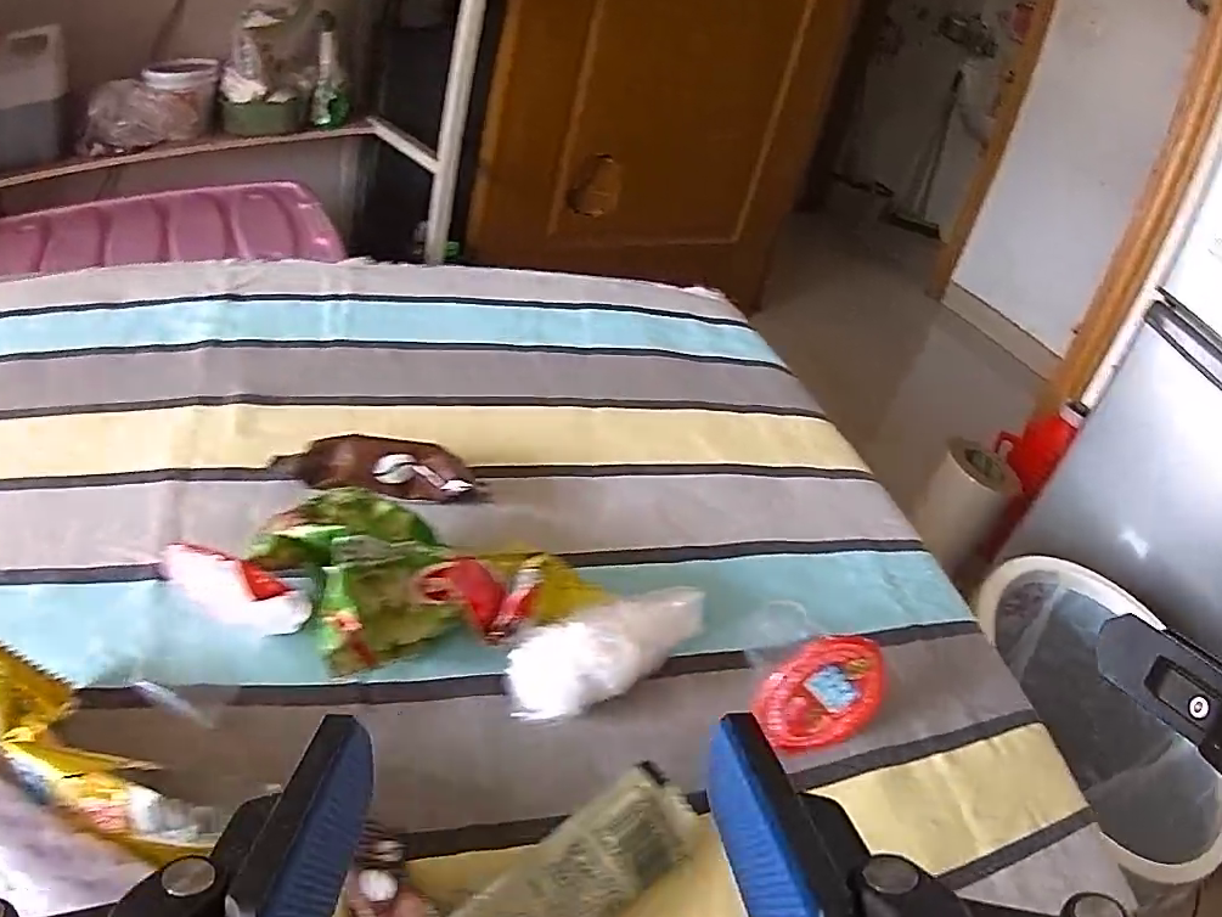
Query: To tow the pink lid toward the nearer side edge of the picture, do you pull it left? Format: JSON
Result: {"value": "yes"}
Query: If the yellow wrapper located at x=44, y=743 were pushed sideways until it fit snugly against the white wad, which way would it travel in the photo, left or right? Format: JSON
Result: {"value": "right"}
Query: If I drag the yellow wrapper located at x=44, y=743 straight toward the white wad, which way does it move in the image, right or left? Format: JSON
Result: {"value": "right"}
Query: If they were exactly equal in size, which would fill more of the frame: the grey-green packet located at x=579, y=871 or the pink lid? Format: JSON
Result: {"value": "the grey-green packet"}
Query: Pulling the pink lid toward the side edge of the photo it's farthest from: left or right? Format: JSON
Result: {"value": "right"}
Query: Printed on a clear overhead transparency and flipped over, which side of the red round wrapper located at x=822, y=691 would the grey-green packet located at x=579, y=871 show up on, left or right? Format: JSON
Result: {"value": "right"}
